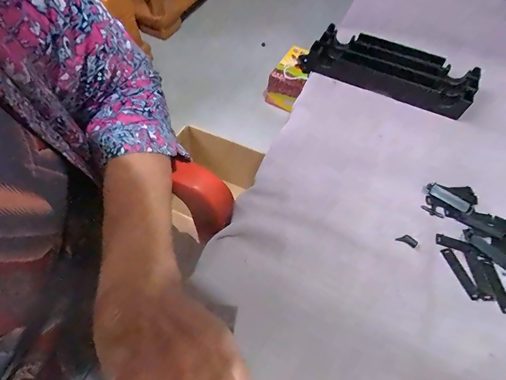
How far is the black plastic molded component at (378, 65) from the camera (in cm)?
40.0
